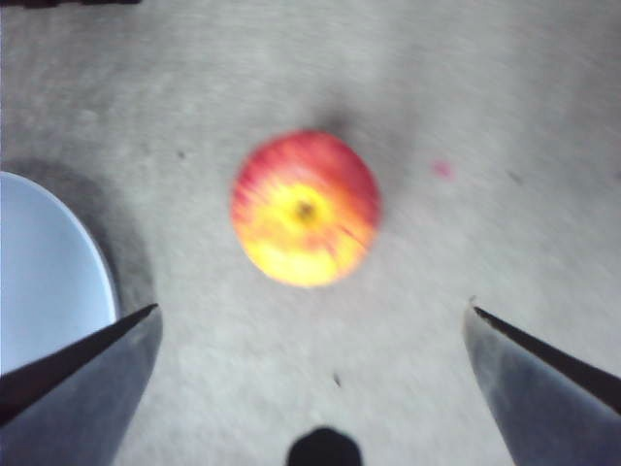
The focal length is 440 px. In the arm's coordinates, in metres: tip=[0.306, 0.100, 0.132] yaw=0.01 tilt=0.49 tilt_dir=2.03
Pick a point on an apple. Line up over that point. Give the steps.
Apple: at (305, 199)
Where the gripper would land: (365, 290)
Offset right in the picture ≈ -0.020 m
Offset up in the picture ≈ 0.045 m
Picture right, in the arm's axes = (cos(yaw), sin(yaw)) = (cos(0.01), sin(0.01)) = (1.000, 0.010)
Picture up, in the arm's axes = (-sin(yaw), cos(yaw)) = (-0.010, 1.000)
Move = offset right × picture right + offset up × picture up = -0.020 × (1.000, 0.010) + 0.045 × (-0.010, 1.000) = (-0.020, 0.045) m
Goal = tip + move = (0.306, 0.100) + (-0.020, 0.045) = (0.286, 0.145) m
Distance to move = √((-0.020)² + 0.045²) = 0.049 m
Lined up before moving (within 0.02 m)? 0.049 ≥ 0.02, so no
